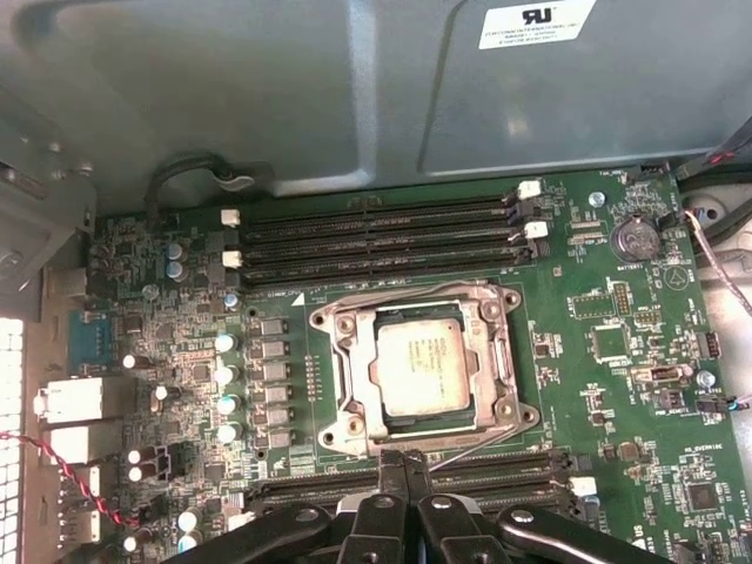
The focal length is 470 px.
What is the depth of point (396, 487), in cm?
12.9
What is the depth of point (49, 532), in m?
0.19
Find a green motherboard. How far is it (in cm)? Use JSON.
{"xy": [623, 351], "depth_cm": 22.3}
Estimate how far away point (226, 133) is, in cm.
18.2
